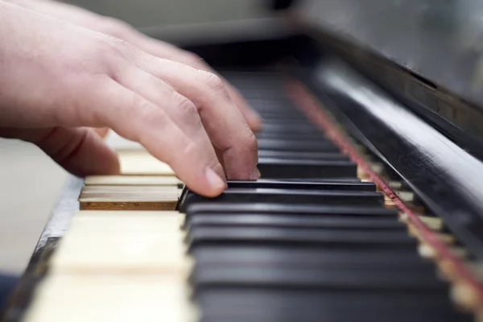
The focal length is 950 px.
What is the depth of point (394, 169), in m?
0.45
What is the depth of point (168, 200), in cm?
43.2
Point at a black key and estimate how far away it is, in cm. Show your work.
Position in the image: (315, 279)
Edges: (190, 277), (446, 284)
Size in pixels = √((446 - 190)² + (284 - 277)²) = 256 px
Real size ≈ 9.3 cm
Depth = focal length × real size / size in pixels = 950 × 9.3 / 256 = 34.5 cm
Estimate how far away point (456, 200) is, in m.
0.39
